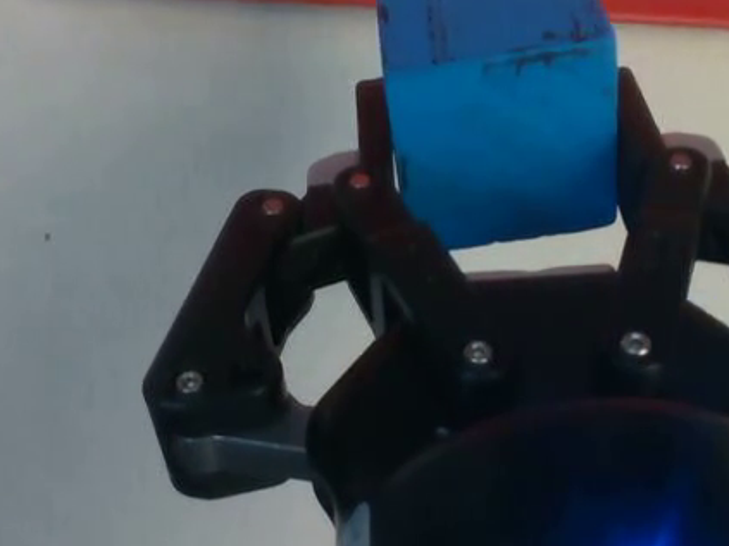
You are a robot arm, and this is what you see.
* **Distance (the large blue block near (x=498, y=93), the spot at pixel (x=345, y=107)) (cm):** 20.1
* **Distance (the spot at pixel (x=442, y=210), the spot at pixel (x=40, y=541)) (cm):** 33.2
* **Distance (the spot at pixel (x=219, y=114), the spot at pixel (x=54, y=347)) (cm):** 11.9
